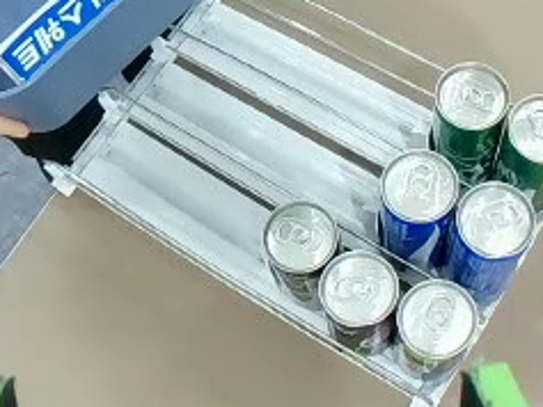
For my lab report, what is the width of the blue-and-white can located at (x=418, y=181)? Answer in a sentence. I'd say 4.6 centimetres.
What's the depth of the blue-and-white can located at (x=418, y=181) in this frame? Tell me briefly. 53.0 centimetres.
